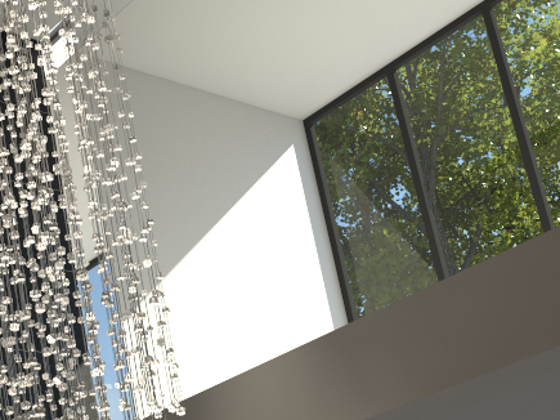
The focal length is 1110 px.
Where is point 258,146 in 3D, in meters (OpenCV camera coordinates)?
(-0.18, -0.48, 8.81)

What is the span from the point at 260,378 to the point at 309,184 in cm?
324

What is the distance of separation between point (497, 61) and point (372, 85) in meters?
1.12

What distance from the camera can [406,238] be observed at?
8485 mm

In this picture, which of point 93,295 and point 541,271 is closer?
point 541,271

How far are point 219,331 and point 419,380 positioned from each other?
2.50 m

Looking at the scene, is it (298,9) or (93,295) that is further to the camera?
(298,9)

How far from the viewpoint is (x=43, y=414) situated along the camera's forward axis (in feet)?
14.1

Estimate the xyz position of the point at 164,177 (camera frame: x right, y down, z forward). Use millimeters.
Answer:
(-816, -224, 7869)

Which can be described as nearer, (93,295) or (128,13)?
(93,295)

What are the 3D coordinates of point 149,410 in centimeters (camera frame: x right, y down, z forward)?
(-61, 94, 514)

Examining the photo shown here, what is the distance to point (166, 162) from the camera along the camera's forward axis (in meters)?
7.95

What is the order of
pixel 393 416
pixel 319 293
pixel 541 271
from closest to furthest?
1. pixel 541 271
2. pixel 393 416
3. pixel 319 293

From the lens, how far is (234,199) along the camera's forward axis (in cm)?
834

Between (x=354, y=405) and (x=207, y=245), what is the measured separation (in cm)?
258

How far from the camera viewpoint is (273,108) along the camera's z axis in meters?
9.11

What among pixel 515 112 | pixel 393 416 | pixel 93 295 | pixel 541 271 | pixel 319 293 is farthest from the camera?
pixel 319 293

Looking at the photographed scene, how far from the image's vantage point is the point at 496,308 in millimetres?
5131

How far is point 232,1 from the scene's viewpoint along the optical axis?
25.1 feet

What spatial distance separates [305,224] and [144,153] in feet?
5.26

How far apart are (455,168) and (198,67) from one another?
199cm

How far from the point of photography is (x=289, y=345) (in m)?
8.07

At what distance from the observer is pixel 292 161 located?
905cm
